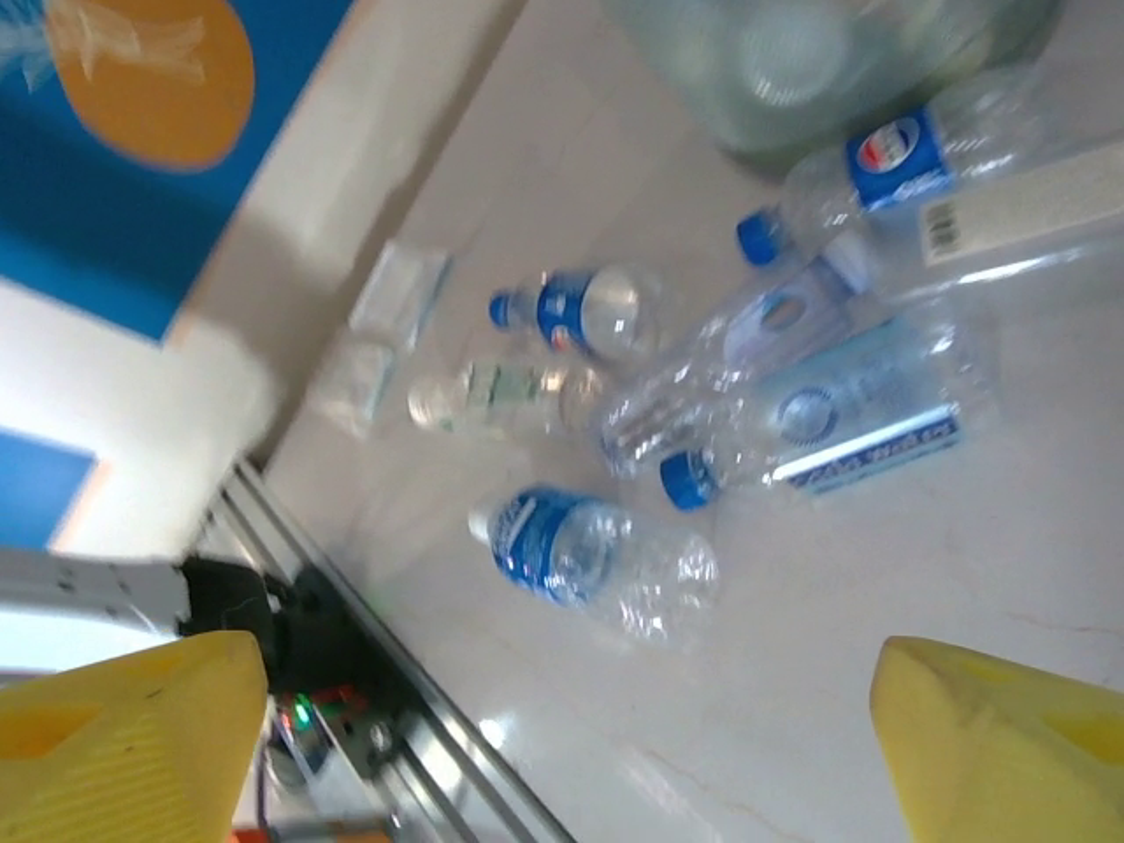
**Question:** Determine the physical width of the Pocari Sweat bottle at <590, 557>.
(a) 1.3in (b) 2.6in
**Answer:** b

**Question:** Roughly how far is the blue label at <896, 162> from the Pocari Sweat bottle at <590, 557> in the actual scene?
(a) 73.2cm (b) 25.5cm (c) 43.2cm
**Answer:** b

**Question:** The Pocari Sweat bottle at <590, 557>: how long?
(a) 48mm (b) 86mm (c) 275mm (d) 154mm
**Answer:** d

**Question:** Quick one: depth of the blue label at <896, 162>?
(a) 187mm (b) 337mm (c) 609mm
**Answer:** b

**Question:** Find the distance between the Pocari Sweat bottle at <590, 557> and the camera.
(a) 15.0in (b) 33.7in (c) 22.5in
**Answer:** a

